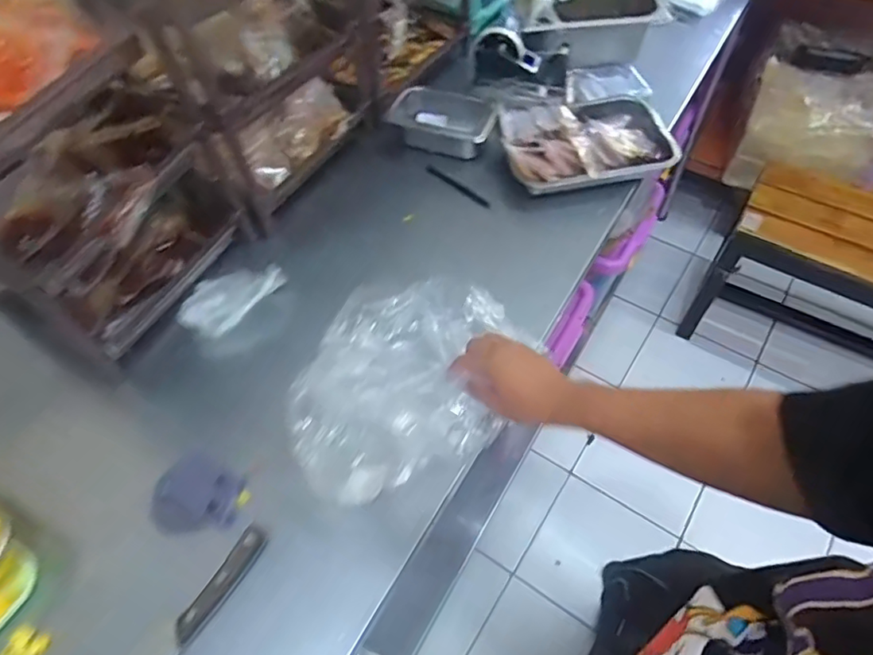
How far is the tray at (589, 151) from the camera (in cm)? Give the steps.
Edges: (506, 155), (675, 139)
Actual span ≈ 26.0 cm
Span in pixels = √((675 − 506)² + (155 − 139)²) = 170 px
Focal length ≈ 560 px
Depth = focal length × actual span ÷ span in pixels = 560 × 26.0 ÷ 170 = 85.6 cm
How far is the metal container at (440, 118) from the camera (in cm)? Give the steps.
Edges: (388, 110), (490, 133)
Actual span ≈ 16.9 cm
Span in pixels = √((490 − 388)² + (133 − 110)²) = 105 px
Depth = focal length × actual span ÷ span in pixels = 560 × 16.9 ÷ 105 = 90.1 cm
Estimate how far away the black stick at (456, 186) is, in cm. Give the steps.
Edges: (426, 166), (490, 206)
Actual span ≈ 11.7 cm
Span in pixels = √((490 − 426)² + (206 − 166)²) = 75 px
Depth = focal length × actual span ÷ span in pixels = 560 × 11.7 ÷ 75 = 87.4 cm
